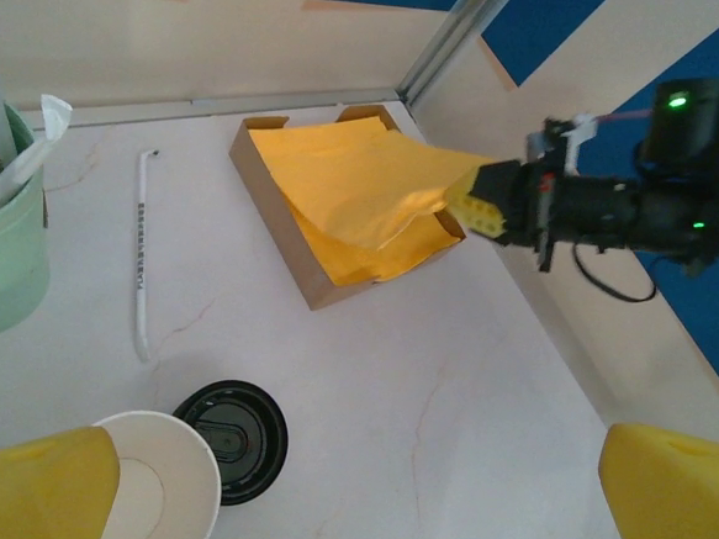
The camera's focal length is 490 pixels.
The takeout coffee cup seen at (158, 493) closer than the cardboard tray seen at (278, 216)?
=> yes
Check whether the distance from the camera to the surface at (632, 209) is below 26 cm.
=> no
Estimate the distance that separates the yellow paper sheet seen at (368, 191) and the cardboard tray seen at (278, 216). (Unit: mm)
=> 112 mm
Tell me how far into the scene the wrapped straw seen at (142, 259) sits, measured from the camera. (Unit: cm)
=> 43.2 cm
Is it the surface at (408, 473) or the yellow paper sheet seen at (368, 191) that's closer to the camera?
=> the surface at (408, 473)
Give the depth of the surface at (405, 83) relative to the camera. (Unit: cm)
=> 78.1 cm
